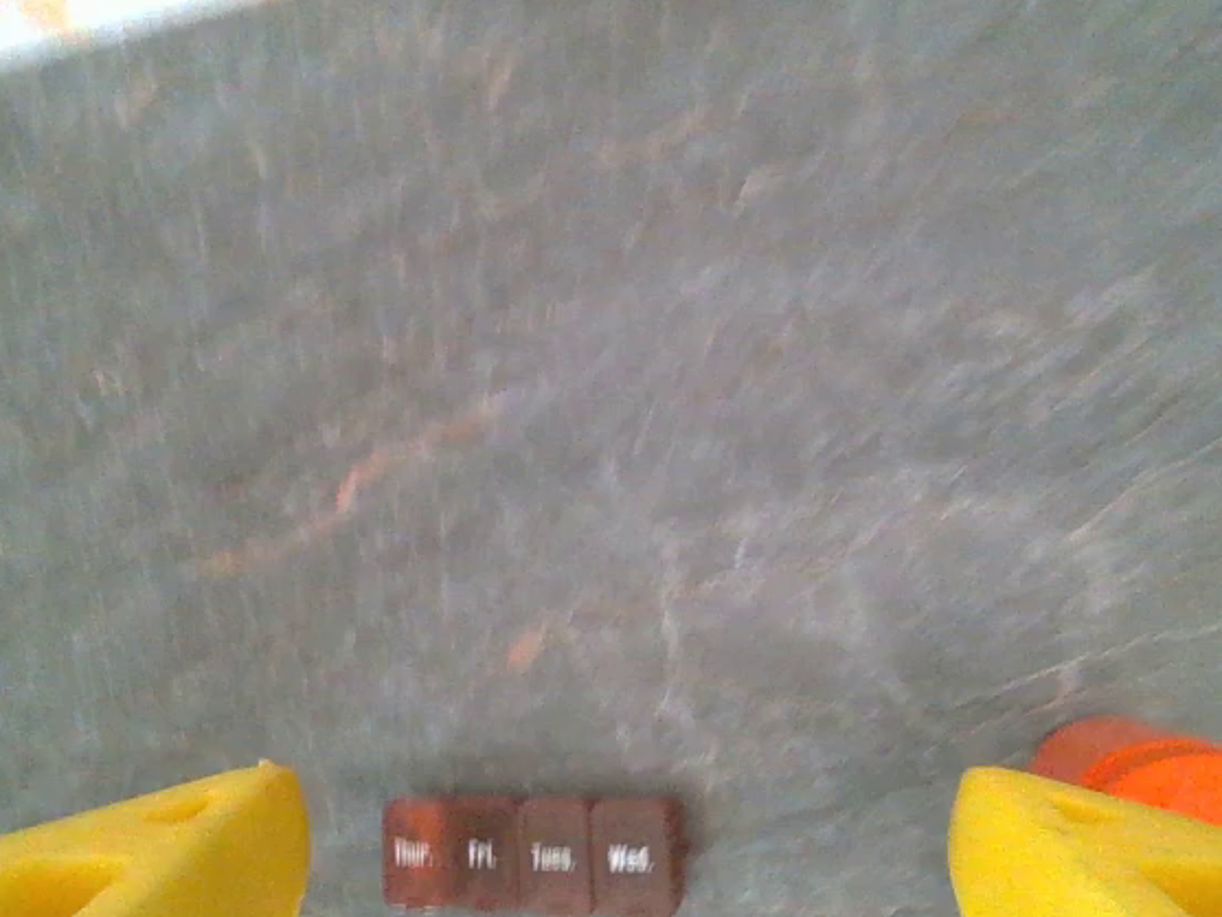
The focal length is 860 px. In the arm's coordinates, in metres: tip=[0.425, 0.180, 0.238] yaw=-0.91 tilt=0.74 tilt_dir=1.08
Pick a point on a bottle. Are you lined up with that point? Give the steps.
Bottle: pixel (1187, 768)
Spot straight below the gripper: (854, 712)
Offset right in the image ~ 0.078 m
Offset up in the image ~ -0.006 m
Image right, in the arm's axes = (cos(yaw), sin(yaw)) = (cos(-0.91), sin(-0.91)) = (0.614, -0.790)
Image up, in the arm's axes = (-sin(yaw), cos(yaw)) = (0.790, 0.614)
Move = offset right * image right + offset up * image up = 0.078 * (0.614, -0.790) + (-0.006) * (0.790, 0.614) = (0.043, -0.065) m
New position = tip + move = (0.425, 0.180) + (0.043, -0.065) = (0.468, 0.115) m
Length of the move = sqrt(0.043**2 + (-0.065)**2) = 0.078 m
Lined up (within 0.02 m)? 0.078 >= 0.02, so no
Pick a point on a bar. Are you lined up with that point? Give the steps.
Bar: pixel (534, 856)
Spot straight below the gripper: (854, 712)
Offset right in the image ~ -0.111 m
Offset up in the image ~ -0.050 m
Image right, in the arm's axes = (cos(yaw), sin(yaw)) = (cos(-0.91), sin(-0.91)) = (0.614, -0.790)
Image up, in the arm's axes = (-sin(yaw), cos(yaw)) = (0.790, 0.614)
Move = offset right * image right + offset up * image up = -0.111 * (0.614, -0.790) + (-0.050) * (0.790, 0.614) = (-0.108, 0.057) m
New position = tip + move = (0.425, 0.180) + (-0.108, 0.057) = (0.317, 0.237) m
Length of the move = sqrt((-0.108)**2 + 0.057**2) = 0.122 m
Lined up (within 0.02 m)? 0.122 >= 0.02, so no
